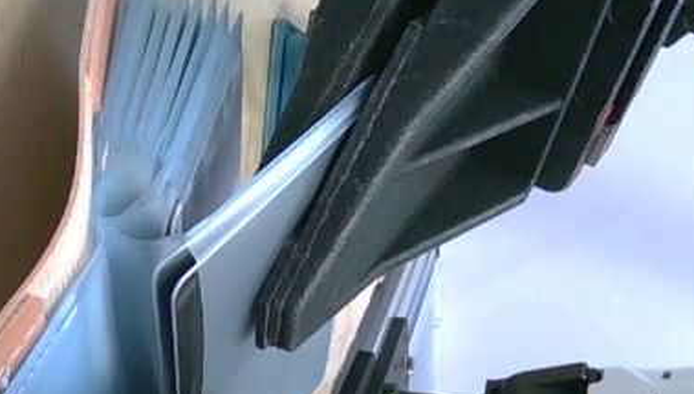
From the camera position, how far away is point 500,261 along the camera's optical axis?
0.770 meters

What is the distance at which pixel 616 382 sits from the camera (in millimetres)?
464

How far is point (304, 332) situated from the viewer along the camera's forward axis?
14.5cm

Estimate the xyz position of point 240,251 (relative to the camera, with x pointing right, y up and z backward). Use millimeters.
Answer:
(-17, -9, -126)

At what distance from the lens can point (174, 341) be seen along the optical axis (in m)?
0.118

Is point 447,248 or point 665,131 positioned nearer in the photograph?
point 665,131

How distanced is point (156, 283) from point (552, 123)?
97mm

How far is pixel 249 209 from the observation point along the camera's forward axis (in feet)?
0.405

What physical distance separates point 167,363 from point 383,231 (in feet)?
0.175

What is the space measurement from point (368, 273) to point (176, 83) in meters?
0.053

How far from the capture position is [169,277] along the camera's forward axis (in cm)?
11.3

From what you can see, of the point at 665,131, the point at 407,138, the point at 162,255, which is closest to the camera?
the point at 162,255

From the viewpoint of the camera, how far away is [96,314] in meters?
0.118

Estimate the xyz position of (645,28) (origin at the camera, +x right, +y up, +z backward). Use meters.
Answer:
(0.058, 0.032, -0.167)

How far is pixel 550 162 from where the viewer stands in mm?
187

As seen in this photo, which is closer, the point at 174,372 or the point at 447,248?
the point at 174,372

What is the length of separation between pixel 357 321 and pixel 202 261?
1.256 feet

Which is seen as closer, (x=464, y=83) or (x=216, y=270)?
(x=216, y=270)

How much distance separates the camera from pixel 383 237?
157mm

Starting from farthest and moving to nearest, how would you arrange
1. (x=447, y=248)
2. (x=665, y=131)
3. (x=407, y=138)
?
(x=447, y=248) > (x=665, y=131) > (x=407, y=138)

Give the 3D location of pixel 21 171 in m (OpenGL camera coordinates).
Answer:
(-0.069, 0.006, -0.161)

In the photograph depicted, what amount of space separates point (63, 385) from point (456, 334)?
73.3 centimetres

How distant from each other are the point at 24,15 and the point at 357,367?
0.390 m
